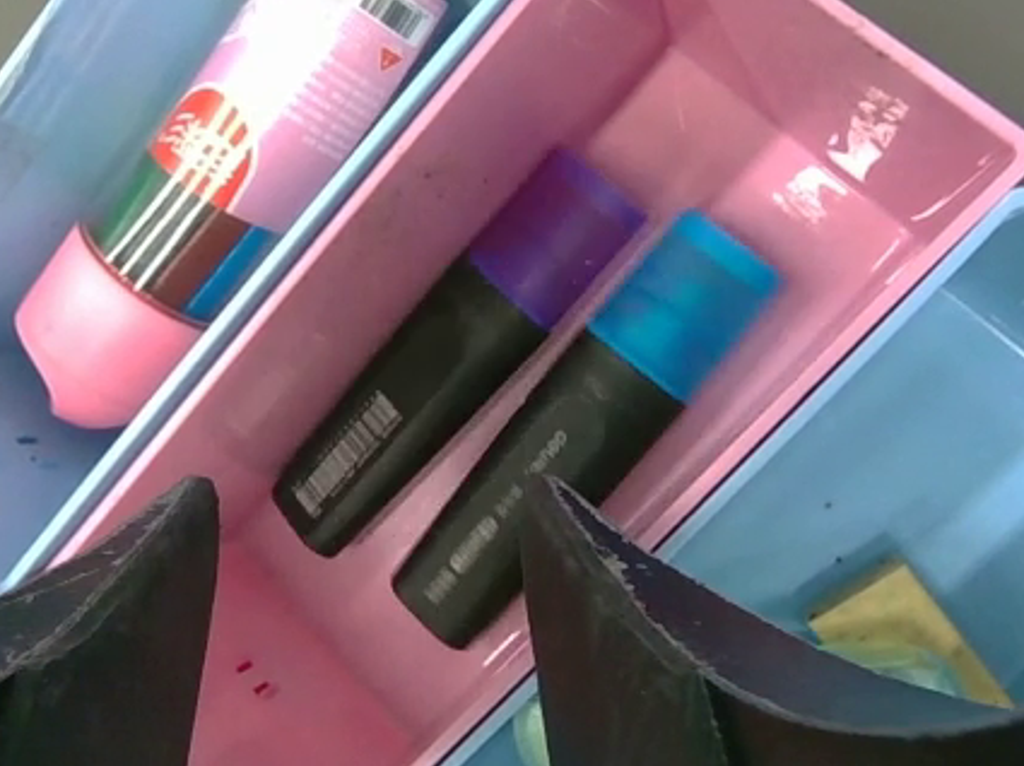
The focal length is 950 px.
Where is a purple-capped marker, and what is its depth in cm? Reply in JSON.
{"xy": [454, 362], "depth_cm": 20.8}
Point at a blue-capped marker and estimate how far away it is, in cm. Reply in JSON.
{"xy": [586, 422], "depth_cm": 19.5}
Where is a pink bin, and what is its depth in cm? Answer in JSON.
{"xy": [779, 97], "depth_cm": 18.2}
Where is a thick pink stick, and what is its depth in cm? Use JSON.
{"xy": [261, 97], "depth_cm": 19.1}
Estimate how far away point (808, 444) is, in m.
0.196
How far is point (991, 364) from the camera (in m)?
0.185
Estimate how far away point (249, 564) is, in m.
0.232
